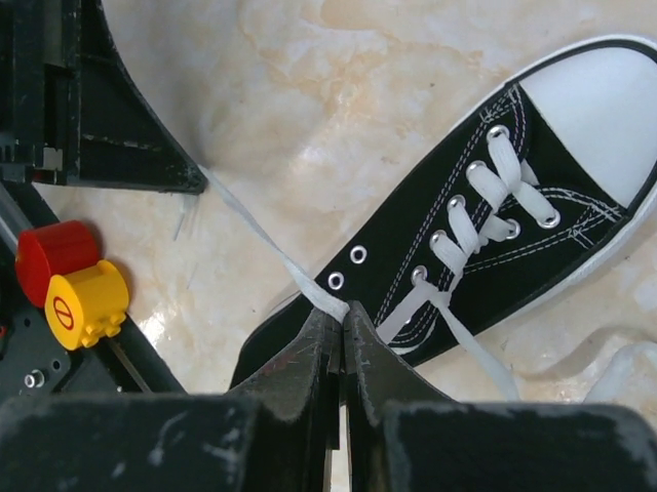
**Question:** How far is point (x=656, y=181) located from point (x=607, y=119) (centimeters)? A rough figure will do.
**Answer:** 3

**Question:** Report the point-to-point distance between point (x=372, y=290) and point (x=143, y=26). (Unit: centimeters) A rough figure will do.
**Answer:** 24

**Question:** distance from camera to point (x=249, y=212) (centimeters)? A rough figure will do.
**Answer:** 27

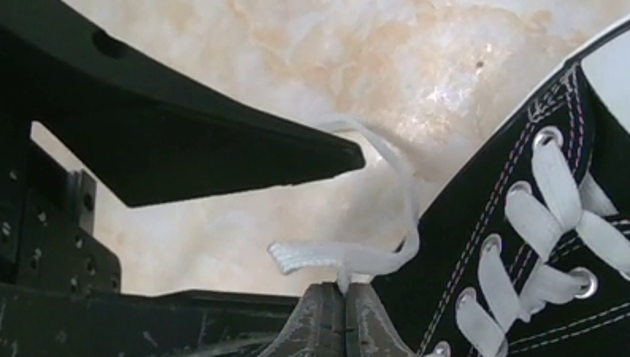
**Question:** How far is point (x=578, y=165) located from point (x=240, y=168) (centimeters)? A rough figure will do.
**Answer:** 10

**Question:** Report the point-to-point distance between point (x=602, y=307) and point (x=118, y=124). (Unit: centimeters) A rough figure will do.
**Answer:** 14

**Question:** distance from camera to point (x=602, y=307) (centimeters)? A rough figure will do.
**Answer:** 19

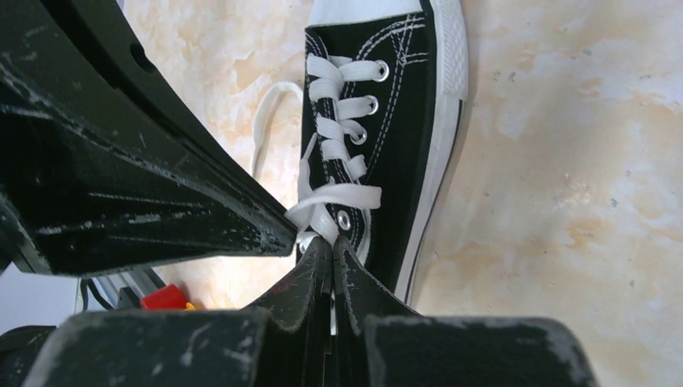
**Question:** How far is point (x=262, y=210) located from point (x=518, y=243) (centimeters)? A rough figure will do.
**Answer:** 11

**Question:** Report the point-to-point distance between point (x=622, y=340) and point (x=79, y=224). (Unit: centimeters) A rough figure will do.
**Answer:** 20

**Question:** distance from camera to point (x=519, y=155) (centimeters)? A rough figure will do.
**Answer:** 15

